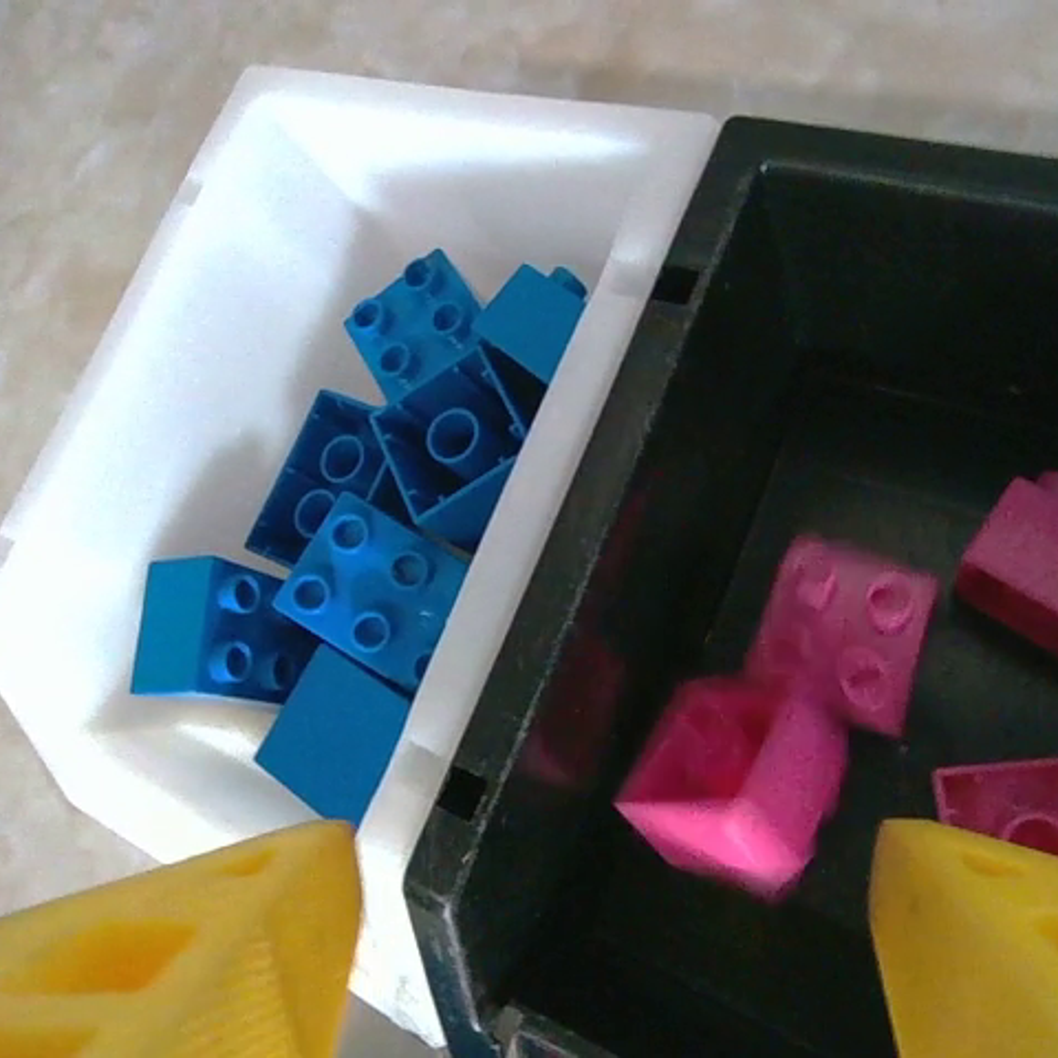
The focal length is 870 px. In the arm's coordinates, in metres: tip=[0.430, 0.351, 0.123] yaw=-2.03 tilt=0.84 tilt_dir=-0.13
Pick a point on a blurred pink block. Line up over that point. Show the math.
Blurred pink block: pixel (732, 776)
Going straight down, the gripper lands at: (744, 854)
Offset right in the image ≈ -0.004 m
Offset up in the image ≈ 0.014 m
Image right, in the arm's axes = (cos(yaw), sin(yaw)) = (cos(-2.03), sin(-2.03)) = (-0.443, -0.896)
Image up, in the arm's axes = (-sin(yaw), cos(yaw)) = (0.896, -0.443)
Move = offset right × image right + offset up × image up = -0.004 × (-0.443, -0.896) + 0.014 × (0.896, -0.443) = (0.014, -0.003) m
New position = tip + move = (0.430, 0.351) + (0.014, -0.003) = (0.444, 0.348) m
Distance to move = √(0.014² + (-0.003)²) = 0.014 m
Already lined up (within 0.02 m)? 0.014 < 0.02, so yes
